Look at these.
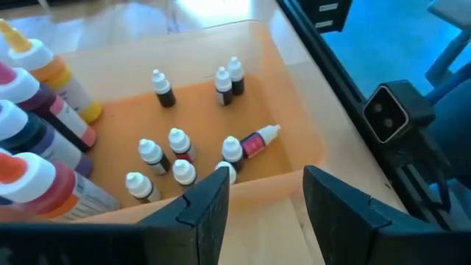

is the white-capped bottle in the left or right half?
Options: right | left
left
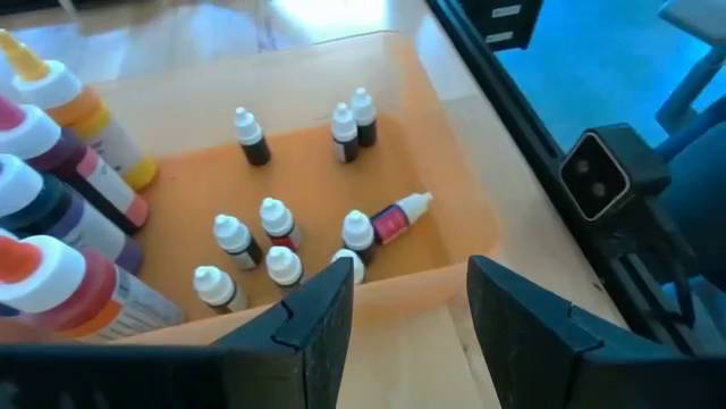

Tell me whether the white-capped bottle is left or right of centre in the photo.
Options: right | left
left
